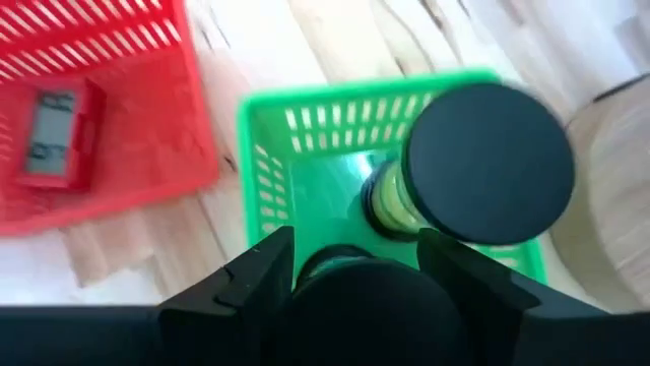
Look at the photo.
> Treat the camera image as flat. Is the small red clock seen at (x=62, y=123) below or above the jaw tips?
above
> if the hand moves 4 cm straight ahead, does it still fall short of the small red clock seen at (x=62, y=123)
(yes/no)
yes
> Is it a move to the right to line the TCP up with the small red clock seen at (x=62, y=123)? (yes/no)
no
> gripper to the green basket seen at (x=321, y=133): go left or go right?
left
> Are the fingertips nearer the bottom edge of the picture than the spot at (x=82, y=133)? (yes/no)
yes
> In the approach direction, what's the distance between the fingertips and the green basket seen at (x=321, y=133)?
0.068 m
